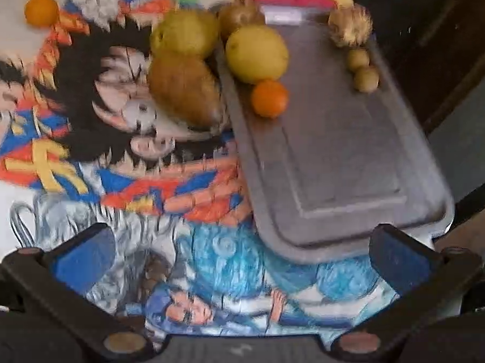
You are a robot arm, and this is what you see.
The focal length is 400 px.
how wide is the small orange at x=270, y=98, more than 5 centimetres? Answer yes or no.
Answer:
no
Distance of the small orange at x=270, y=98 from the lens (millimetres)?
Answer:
around 358 millimetres
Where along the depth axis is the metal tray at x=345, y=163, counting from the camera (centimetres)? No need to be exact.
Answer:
around 37 centimetres
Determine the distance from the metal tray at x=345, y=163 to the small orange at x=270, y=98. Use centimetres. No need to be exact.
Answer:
around 9 centimetres
